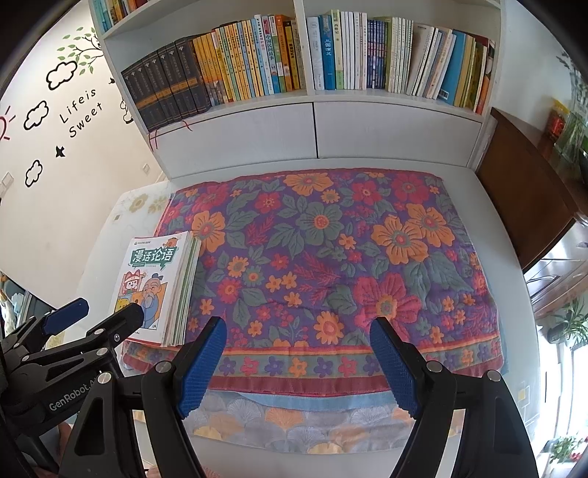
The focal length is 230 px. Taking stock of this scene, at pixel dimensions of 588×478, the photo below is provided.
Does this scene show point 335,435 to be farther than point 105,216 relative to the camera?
No

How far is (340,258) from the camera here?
0.406 metres

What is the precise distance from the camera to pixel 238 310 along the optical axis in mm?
379

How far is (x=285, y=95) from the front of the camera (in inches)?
17.87

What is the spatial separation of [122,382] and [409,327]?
37.2 centimetres

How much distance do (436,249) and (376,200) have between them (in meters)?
0.169

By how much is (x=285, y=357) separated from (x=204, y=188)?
1.598 feet

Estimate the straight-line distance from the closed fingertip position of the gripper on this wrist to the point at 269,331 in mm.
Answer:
243

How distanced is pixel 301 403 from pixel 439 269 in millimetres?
337

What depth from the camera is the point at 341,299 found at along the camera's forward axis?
0.366 metres

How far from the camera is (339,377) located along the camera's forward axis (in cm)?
30.4

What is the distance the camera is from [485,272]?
1.154 feet

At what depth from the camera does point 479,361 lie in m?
0.266

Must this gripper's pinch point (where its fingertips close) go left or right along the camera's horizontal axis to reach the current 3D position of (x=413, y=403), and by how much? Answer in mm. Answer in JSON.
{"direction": "right", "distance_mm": 42}

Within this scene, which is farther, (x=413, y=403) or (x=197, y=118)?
(x=197, y=118)

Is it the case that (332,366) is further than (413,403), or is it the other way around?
(332,366)

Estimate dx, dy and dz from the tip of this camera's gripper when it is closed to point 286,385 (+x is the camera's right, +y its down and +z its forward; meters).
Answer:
(-0.017, 0.152, 0.177)

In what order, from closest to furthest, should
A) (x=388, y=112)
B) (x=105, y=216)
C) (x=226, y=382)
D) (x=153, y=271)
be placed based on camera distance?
(x=226, y=382) < (x=153, y=271) < (x=388, y=112) < (x=105, y=216)

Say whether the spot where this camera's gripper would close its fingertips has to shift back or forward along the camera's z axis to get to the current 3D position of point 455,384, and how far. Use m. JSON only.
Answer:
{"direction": "back", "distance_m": 0.069}

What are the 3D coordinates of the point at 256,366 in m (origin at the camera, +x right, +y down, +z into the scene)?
(-0.063, 0.165, 0.323)

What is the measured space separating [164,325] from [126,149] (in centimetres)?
200.6

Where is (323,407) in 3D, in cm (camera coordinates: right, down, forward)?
(3.9, 21.8, 28.4)

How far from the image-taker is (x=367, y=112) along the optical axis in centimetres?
45.8

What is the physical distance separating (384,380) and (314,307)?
165 mm

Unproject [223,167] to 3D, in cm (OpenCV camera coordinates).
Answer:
(-22.5, -28.5, 62.7)

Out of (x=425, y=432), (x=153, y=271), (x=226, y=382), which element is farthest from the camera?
(x=153, y=271)

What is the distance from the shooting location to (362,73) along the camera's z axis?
0.399 m
